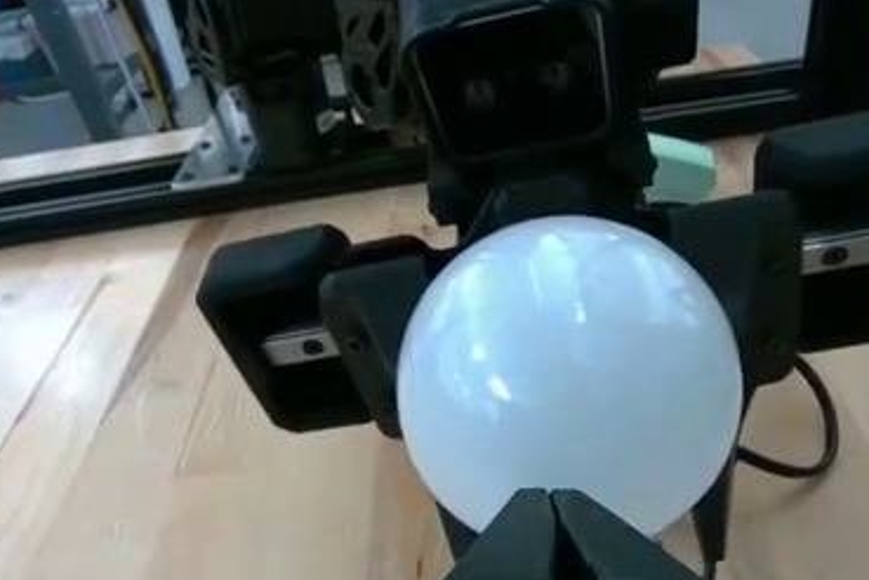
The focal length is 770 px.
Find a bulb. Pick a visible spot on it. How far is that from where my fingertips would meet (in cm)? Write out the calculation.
Where the fingertips would meet: at (551, 522), depth ≈ 11.0 cm
Bulb: at (571, 383), depth ≈ 11.6 cm
Forward = object depth - fingertip depth = 11.6 - 11.0 = 0.6 cm
Right of the fingertips ≈ 0.4 cm
Down from the fingertips ≈ -2.0 cm
Total distance = √(forward² + right² + down²) = √(0.6² + 0.4² + (-2.0)²) = 2.1 cm
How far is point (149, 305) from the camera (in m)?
0.43
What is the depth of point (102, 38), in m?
2.19
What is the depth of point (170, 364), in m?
0.38
